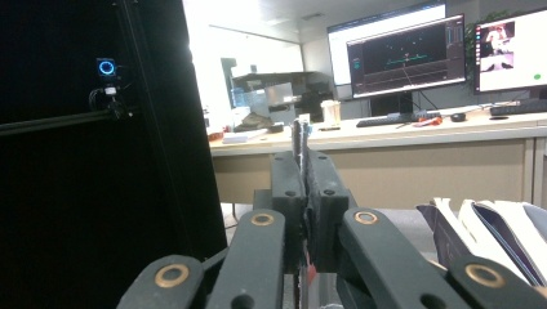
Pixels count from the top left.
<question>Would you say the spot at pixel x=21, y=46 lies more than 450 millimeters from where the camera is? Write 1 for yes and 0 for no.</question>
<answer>1</answer>
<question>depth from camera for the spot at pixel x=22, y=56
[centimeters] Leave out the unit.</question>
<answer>103.1</answer>
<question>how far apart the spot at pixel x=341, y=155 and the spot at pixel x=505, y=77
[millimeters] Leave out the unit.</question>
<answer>884</answer>
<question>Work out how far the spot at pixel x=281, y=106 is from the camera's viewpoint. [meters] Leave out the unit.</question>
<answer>4.844</answer>
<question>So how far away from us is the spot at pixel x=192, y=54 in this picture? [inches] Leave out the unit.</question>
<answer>49.9</answer>
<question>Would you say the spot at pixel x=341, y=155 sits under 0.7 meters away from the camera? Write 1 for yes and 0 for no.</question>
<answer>0</answer>
